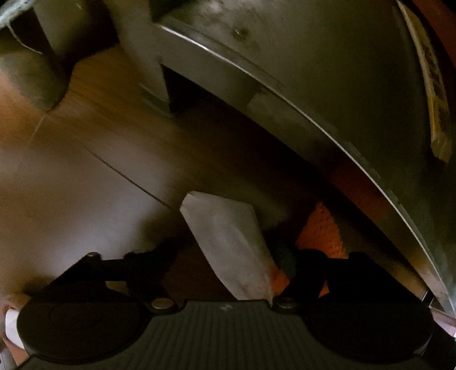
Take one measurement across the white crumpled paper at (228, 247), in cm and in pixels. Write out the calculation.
Real size ~ 4.9 cm
Endpoints: (206, 259), (260, 231)
Apparent size = sqrt((260 - 206)**2 + (259 - 231)**2) = 61 px
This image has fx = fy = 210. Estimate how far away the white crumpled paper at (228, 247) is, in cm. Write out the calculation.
Depth = focal length * real size / apparent size = 210 * 4.9 / 61 = 16.9 cm
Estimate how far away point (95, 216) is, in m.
0.171
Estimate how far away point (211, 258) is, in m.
0.161
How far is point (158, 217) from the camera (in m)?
0.180
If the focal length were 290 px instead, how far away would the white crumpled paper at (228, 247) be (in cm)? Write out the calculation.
Depth = focal length * real size / apparent size = 290 * 4.9 / 61 = 23.3 cm
